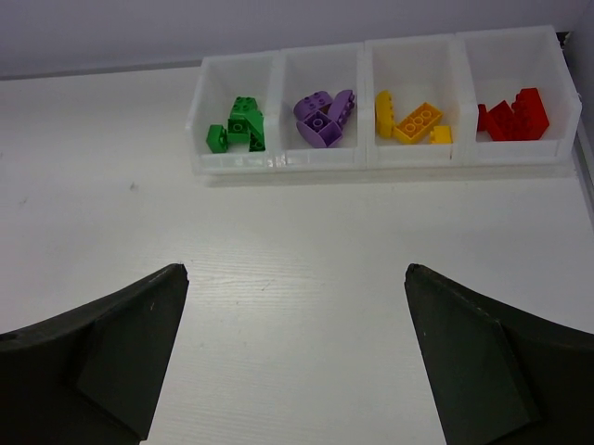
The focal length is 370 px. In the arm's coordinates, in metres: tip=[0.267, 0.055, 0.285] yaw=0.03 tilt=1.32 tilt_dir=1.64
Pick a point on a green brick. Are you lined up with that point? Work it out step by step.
Green brick: pixel (217, 133)
Spot straight below the gripper: (337, 355)
Offset right in the picture ≈ -0.156 m
Offset up in the picture ≈ 0.304 m
Picture right, in the arm's axes = (cos(yaw), sin(yaw)) = (cos(0.03), sin(0.03)) = (1.000, 0.030)
Picture up, in the arm's axes = (-sin(yaw), cos(yaw)) = (-0.030, 1.000)
Move = offset right * picture right + offset up * picture up = -0.156 * (1.000, 0.030) + 0.304 * (-0.030, 1.000) = (-0.165, 0.299) m
New position = tip + move = (0.267, 0.055) + (-0.165, 0.299) = (0.102, 0.354) m
Length of the move = sqrt((-0.165)^2 + 0.299^2) = 0.342 m
Lined up (within 0.02 m)? 0.342 >= 0.02, so no
